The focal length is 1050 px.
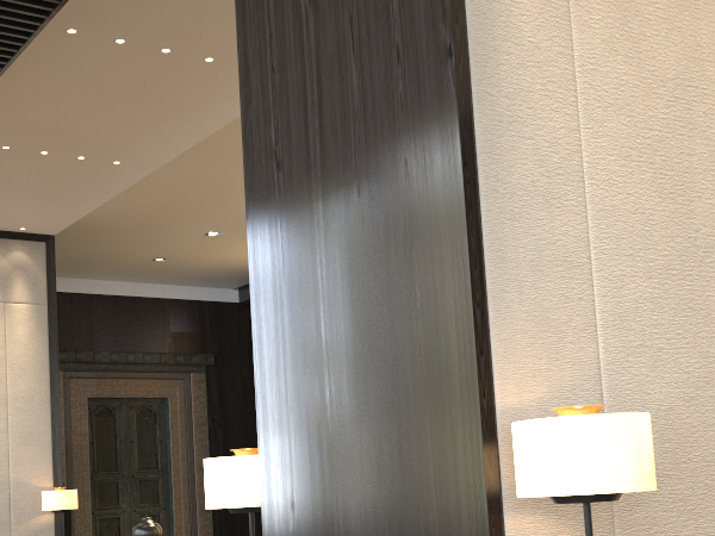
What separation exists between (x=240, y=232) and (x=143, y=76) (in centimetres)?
554

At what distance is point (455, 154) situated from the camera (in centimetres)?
325

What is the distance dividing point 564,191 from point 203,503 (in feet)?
42.4

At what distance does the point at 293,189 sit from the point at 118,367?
38.7 feet

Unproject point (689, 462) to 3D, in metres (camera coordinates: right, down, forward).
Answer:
(1.15, 0.67, 3.64)

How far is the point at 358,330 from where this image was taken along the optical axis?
11.8 feet

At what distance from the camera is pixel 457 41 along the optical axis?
3331 mm

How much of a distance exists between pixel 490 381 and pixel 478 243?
1.38 feet

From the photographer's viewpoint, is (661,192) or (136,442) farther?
(136,442)

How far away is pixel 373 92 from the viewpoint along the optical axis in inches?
142

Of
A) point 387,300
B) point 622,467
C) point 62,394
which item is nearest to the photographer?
point 622,467

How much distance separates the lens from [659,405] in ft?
11.8

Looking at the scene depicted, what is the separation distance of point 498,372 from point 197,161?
7527 millimetres

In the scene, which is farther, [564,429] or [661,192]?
[661,192]

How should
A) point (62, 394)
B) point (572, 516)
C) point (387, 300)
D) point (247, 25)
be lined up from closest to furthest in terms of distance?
1. point (572, 516)
2. point (387, 300)
3. point (247, 25)
4. point (62, 394)

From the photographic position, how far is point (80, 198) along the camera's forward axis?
34.5ft

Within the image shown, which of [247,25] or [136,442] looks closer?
[247,25]

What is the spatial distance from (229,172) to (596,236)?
750 cm

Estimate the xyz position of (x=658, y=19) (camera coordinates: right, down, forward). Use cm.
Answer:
(109, -89, 400)

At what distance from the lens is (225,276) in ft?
51.5

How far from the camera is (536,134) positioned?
3.49 metres

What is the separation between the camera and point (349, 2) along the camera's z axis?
148 inches

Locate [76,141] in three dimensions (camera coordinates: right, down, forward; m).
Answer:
(-2.35, -1.06, 8.92)
